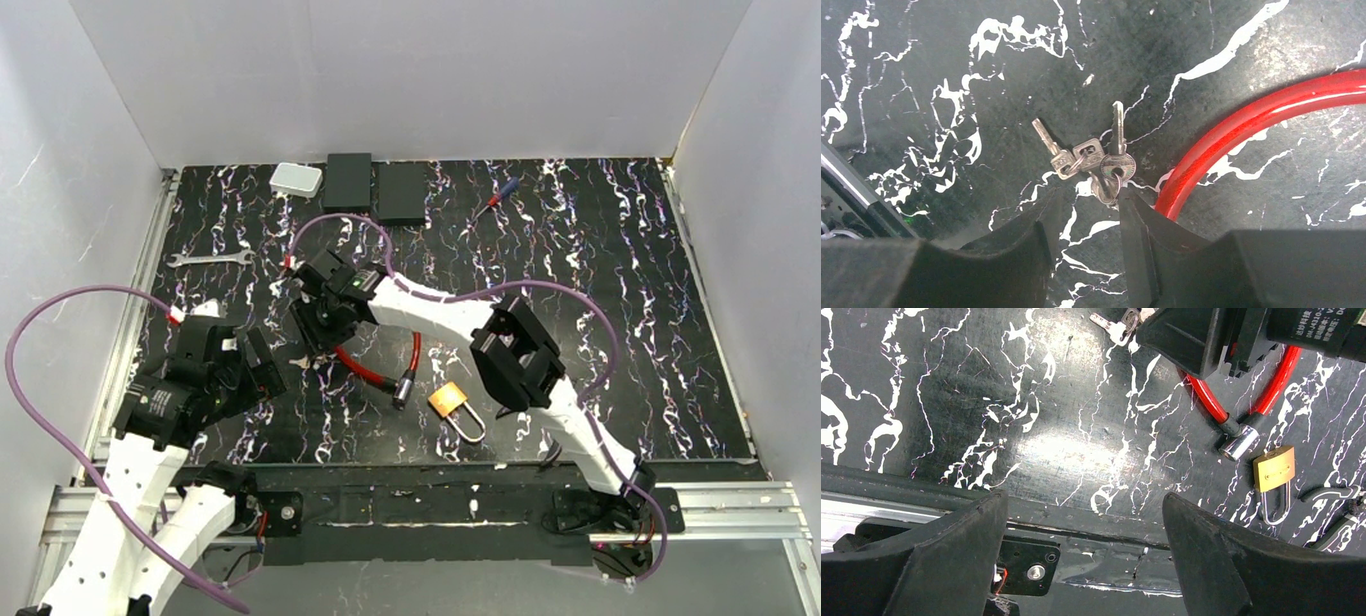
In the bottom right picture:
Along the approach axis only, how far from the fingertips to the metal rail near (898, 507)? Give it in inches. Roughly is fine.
2 inches
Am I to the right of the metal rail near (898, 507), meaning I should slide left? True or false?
True
